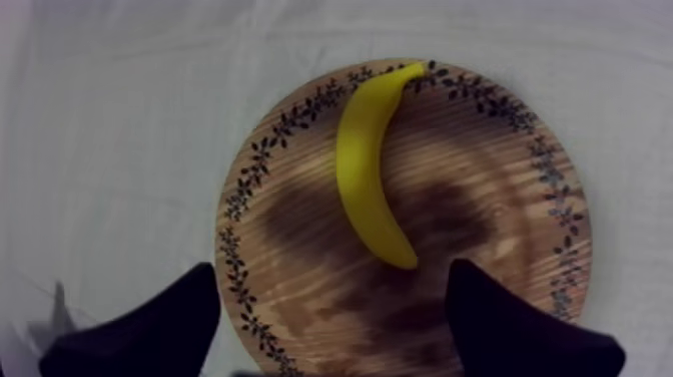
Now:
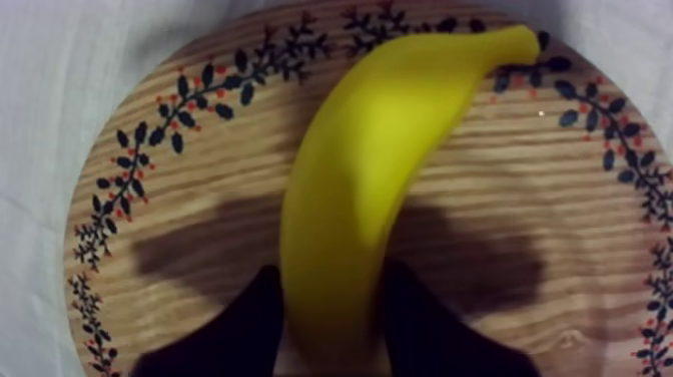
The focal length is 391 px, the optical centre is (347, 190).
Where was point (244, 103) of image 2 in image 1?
[313, 120]
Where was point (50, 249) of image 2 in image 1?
[204, 222]
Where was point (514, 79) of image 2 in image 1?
[422, 85]
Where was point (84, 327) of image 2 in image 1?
[227, 261]
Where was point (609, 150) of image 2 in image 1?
[478, 103]
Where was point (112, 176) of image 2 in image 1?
[249, 166]
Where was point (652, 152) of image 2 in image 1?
[505, 97]
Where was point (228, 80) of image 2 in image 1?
[304, 112]
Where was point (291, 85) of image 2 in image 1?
[331, 109]
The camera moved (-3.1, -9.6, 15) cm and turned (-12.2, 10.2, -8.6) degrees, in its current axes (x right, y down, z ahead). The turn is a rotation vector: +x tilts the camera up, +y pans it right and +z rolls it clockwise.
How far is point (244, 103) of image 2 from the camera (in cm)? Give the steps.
In image 1: (313, 120)
Lens distortion: small
Corrected for the turn = (313, 120) rotated by (12.2, -10.2, 8.6) degrees = (255, 15)
Parallax in y = 15 - 103 = -88 px
Pixels from centre = 15 - 190 = -175 px
Depth = (focal length * move down - pixels from centre * move ahead) / parallax = (391 * (-9.6) - (-175) * 15) / (-88) = (-3753.6 - (-2625)) / (-88) = -1128.6 / (-88) = 12.8 cm
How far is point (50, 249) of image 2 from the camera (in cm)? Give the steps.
In image 1: (204, 222)
Lens distortion: too large to triangulate
Estimated depth: about 16.1 cm
